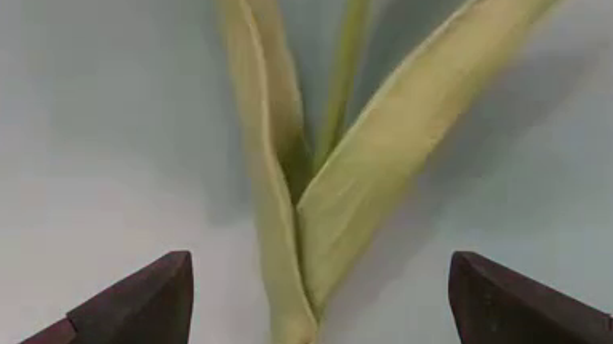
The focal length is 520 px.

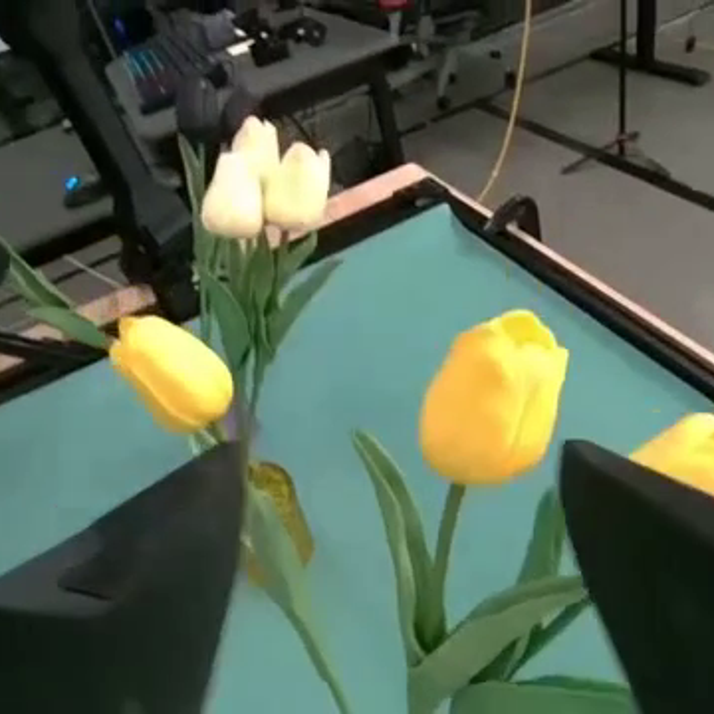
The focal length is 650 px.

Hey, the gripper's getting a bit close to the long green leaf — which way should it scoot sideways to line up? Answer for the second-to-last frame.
right

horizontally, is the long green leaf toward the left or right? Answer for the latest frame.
left

